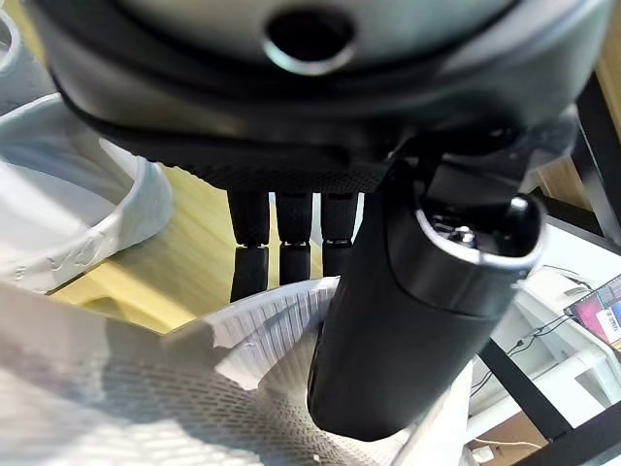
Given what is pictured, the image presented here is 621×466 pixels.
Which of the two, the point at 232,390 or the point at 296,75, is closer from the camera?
the point at 296,75

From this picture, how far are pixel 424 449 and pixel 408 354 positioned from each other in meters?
0.044

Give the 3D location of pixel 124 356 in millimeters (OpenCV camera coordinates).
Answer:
(-49, 27, 71)

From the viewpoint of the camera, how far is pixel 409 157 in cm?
5.9

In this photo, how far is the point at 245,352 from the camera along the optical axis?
0.097 metres

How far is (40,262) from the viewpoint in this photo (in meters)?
0.137

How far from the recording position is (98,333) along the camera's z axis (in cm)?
6.9

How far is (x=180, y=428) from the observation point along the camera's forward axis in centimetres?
7.2

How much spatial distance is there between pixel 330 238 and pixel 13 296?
0.119 m

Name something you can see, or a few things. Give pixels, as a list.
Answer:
- ribbed slipper [195, 389]

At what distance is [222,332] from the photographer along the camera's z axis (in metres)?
0.093

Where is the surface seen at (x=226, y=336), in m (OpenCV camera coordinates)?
(-0.031, 0.029, 0.093)

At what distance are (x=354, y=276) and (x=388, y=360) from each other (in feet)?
0.066

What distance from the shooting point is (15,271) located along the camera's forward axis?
0.131 m

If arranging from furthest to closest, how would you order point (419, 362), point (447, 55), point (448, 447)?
point (448, 447) → point (419, 362) → point (447, 55)

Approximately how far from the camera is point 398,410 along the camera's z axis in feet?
0.240

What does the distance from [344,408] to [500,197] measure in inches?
2.49

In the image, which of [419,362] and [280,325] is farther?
[280,325]
